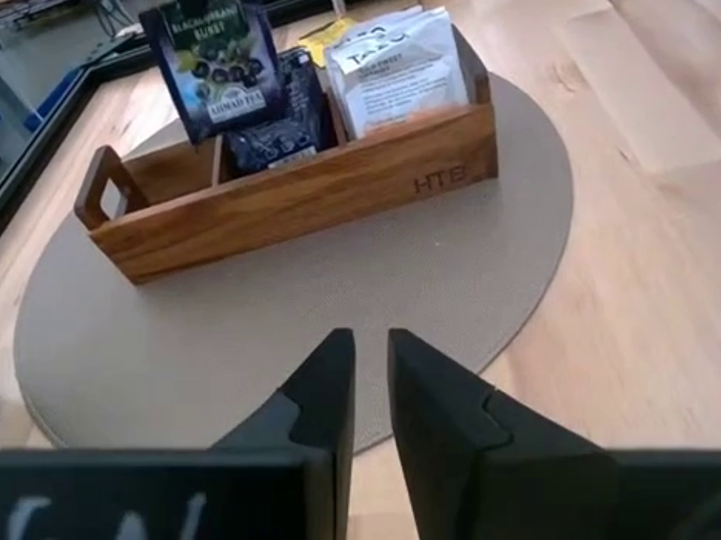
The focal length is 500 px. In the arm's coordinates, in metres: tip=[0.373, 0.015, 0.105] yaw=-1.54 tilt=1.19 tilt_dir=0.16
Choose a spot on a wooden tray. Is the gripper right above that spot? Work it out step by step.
Wooden tray: pixel (196, 216)
Spot straight below the gripper: (444, 530)
Error right in the image ≈ -0.108 m
Error up in the image ≈ 0.166 m
Image right, in the arm's axes = (cos(yaw), sin(yaw)) = (cos(-1.54), sin(-1.54)) = (0.031, -1.000)
Image up, in the arm's axes = (-sin(yaw), cos(yaw)) = (1.000, 0.031)
Move = error right · image right + error up · image up = -0.108 · (0.031, -1.000) + 0.166 · (1.000, 0.031) = (0.163, 0.113) m
Goal = tip + move = (0.373, 0.015) + (0.163, 0.113) = (0.536, 0.128) m
Distance to move = √(0.163² + 0.113²) = 0.198 m
Lined up (within 0.02 m)? 0.198 ≥ 0.02, so no
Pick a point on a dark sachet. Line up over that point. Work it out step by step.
Dark sachet: pixel (214, 45)
Spot straight below the gripper: (444, 530)
Error right in the image ≈ -0.068 m
Error up in the image ≈ 0.212 m
Image right, in the arm's axes = (cos(yaw), sin(yaw)) = (cos(-1.54), sin(-1.54)) = (0.031, -1.000)
Image up, in the arm's axes = (-sin(yaw), cos(yaw)) = (1.000, 0.031)
Move = error right · image right + error up · image up = -0.068 · (0.031, -1.000) + 0.212 · (1.000, 0.031) = (0.210, 0.075) m
Goal = tip + move = (0.373, 0.015) + (0.210, 0.075) = (0.583, 0.090) m
Distance to move = √(0.210² + 0.075²) = 0.223 m
Lined up already (within 0.02 m)? 0.223 ≥ 0.02, so no
